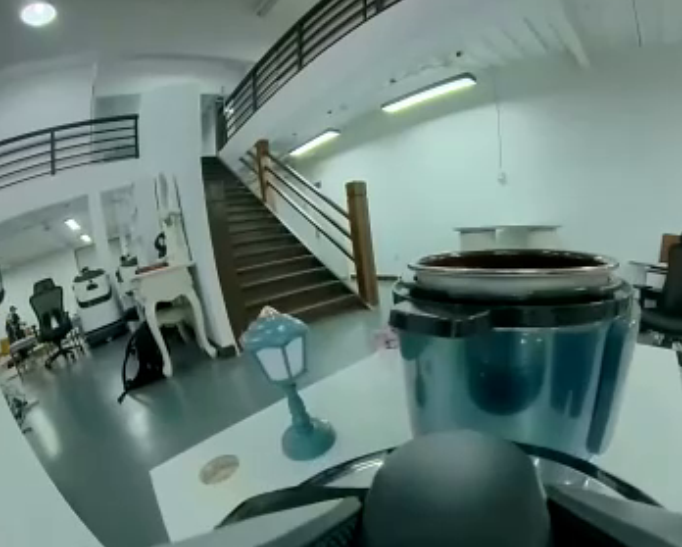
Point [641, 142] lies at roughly 184.0 cm from the camera.
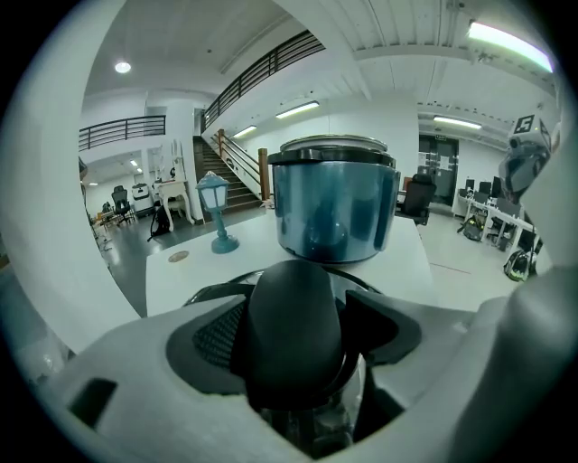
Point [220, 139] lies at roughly 355.7 cm from the camera.
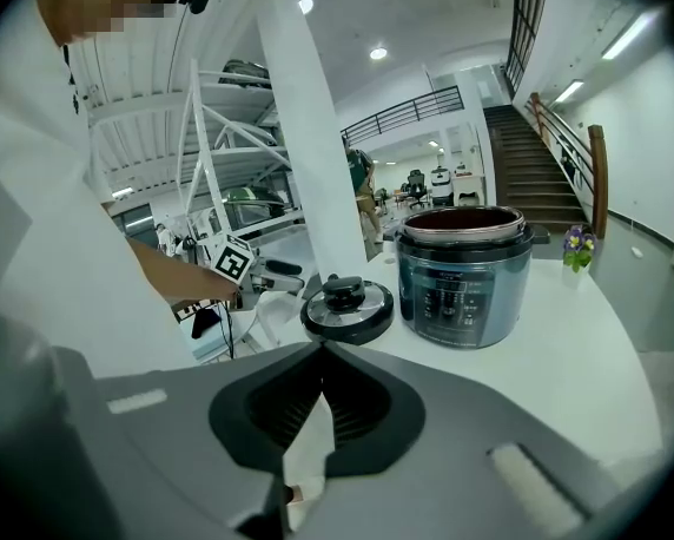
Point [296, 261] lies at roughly 116.1 cm from the camera.
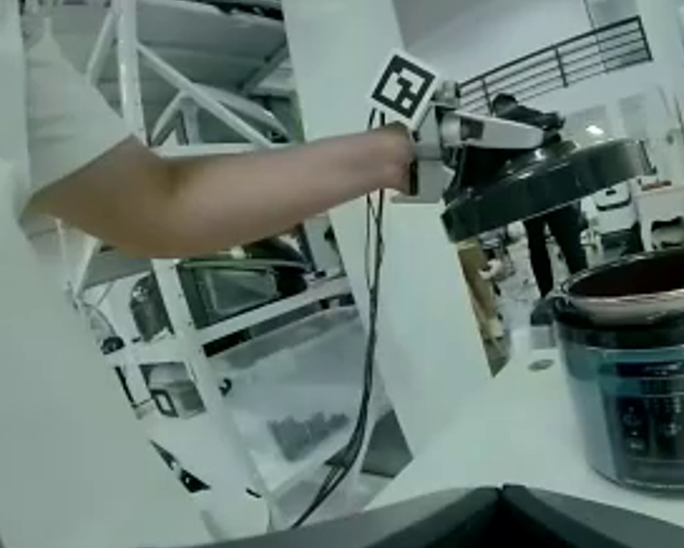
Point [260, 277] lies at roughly 106.8 cm from the camera.
